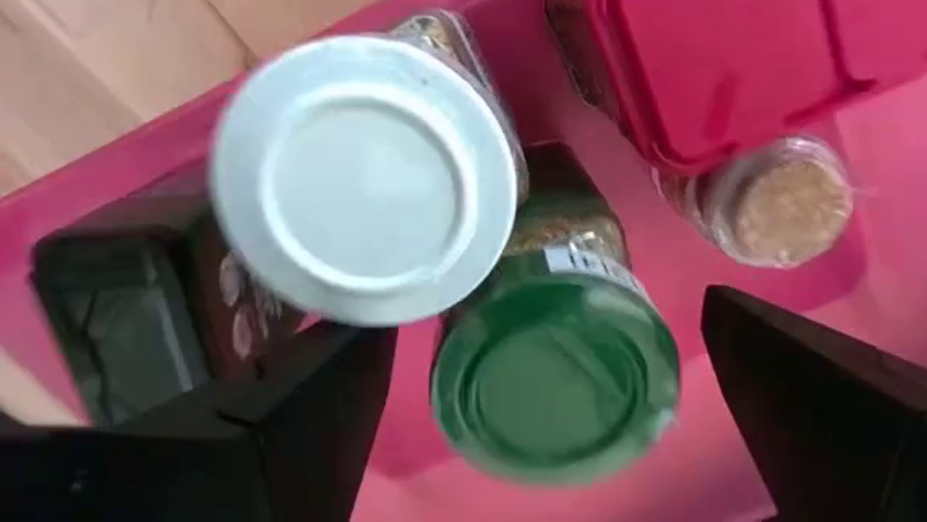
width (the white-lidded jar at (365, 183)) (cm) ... 4.4
